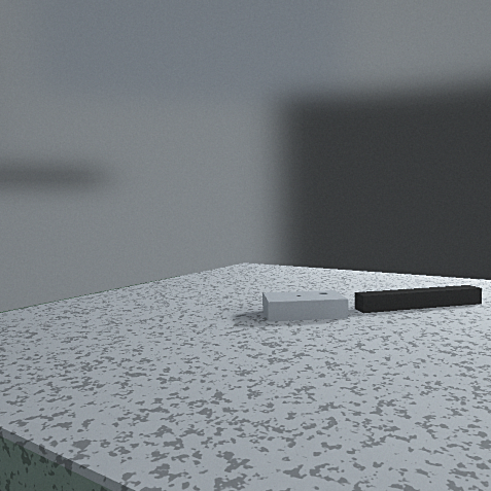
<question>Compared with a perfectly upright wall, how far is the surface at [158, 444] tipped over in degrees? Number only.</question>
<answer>90</answer>
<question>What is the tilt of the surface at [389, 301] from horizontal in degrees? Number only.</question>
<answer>90</answer>
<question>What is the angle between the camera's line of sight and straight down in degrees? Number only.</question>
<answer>85</answer>
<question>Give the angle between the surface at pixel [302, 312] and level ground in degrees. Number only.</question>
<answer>90</answer>
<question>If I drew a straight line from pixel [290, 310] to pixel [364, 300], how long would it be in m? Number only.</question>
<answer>0.07</answer>
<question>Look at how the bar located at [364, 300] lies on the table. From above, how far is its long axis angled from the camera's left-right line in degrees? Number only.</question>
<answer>12</answer>
